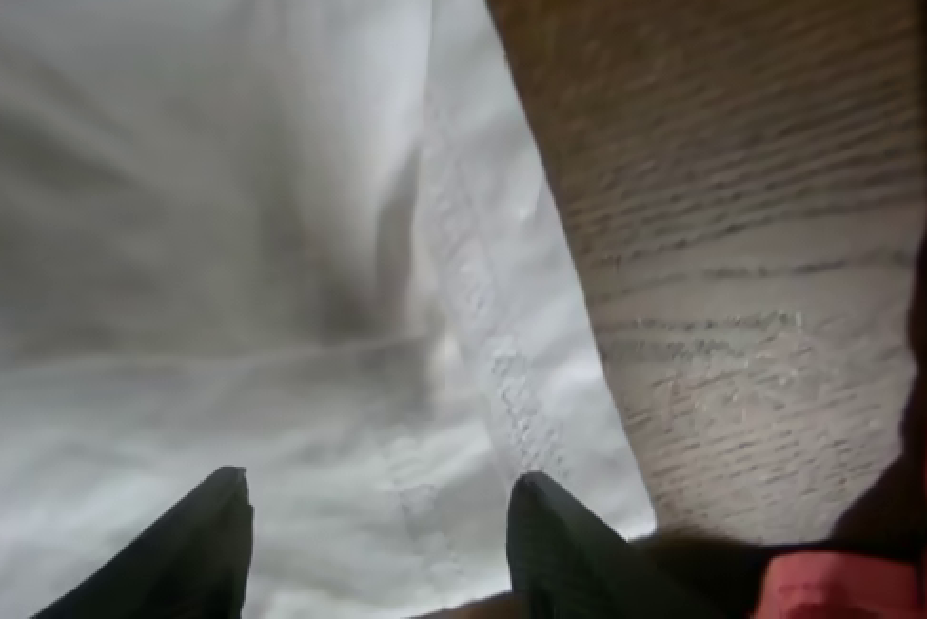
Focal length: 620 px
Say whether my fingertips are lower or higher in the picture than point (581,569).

In the picture, the fingertips appear higher than point (581,569).

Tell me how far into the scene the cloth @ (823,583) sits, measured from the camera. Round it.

That's 13 centimeters.

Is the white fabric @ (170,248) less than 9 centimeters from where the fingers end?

Yes.

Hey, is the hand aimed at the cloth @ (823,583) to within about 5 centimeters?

No.

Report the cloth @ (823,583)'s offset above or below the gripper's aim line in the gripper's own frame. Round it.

The gripper's vertical error to the cloth @ (823,583), expressed in its own frame, is 4 centimeters down.

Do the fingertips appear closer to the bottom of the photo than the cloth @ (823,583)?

No.

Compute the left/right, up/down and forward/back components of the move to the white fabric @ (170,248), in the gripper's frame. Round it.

Move 4 centimeters to the left, 3 centimeters up and 3 centimeters forward.

